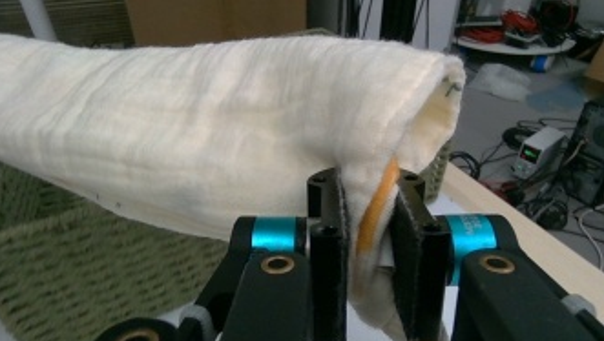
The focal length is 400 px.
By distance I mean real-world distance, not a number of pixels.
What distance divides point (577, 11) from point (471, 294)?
3285 mm

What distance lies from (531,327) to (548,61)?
9.657 feet

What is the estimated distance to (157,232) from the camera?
0.886 feet

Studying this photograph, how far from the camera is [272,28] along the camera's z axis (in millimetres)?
1772

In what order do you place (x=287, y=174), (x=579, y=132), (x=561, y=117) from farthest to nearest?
(x=561, y=117) → (x=579, y=132) → (x=287, y=174)

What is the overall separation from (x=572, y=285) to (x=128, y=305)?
36.5cm

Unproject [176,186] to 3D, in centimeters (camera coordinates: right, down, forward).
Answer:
(-5.0, 0.7, 16.2)

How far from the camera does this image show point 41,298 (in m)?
0.255

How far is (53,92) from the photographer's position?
0.204m

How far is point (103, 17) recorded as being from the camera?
2.328 meters

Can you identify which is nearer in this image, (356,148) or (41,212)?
(356,148)

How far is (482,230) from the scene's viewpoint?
7.7 centimetres

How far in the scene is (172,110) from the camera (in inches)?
6.85

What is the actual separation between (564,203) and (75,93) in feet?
5.152

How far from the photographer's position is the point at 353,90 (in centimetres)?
10.0

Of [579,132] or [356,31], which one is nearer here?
[356,31]

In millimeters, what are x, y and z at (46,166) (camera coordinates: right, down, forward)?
(-121, -2, 193)
